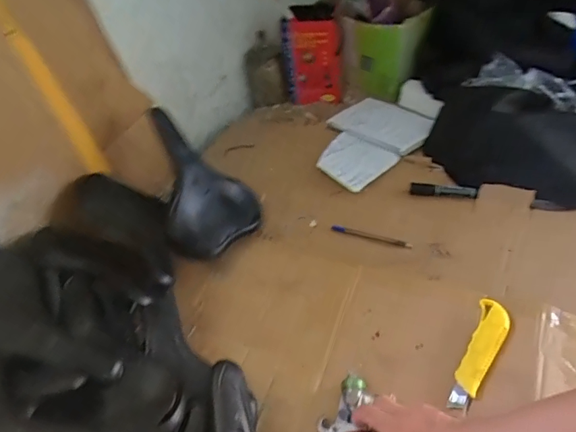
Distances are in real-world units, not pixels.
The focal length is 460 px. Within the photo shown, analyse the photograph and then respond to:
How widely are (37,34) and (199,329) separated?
468mm

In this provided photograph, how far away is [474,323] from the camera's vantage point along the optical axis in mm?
628

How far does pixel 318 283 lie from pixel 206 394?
0.23m

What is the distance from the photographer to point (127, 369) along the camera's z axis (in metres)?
0.56

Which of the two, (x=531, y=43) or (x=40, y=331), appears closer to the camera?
(x=40, y=331)

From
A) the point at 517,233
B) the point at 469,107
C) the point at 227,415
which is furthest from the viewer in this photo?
the point at 469,107

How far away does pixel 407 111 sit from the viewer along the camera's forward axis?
96.4 cm

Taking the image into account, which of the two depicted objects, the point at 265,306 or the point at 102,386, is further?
the point at 265,306

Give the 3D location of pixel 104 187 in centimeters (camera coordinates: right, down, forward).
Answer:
(-28.2, -4.4, 71.1)

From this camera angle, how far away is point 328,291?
2.311ft

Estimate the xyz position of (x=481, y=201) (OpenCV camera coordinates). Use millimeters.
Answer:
(320, -23, 766)

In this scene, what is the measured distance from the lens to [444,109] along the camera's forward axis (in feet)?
3.03

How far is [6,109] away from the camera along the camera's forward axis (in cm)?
58.6

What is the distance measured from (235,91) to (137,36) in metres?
0.24

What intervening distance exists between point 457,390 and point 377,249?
0.829 feet

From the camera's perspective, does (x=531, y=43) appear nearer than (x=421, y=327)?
No

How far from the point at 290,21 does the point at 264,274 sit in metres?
0.53

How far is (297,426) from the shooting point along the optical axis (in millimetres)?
589

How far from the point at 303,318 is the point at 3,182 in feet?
1.48

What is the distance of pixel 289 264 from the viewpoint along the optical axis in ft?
2.43

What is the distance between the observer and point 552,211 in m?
0.75

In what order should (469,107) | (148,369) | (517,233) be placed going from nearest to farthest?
1. (148,369)
2. (517,233)
3. (469,107)

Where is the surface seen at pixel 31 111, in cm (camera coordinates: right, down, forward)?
(-34.3, -14.0, 61.7)
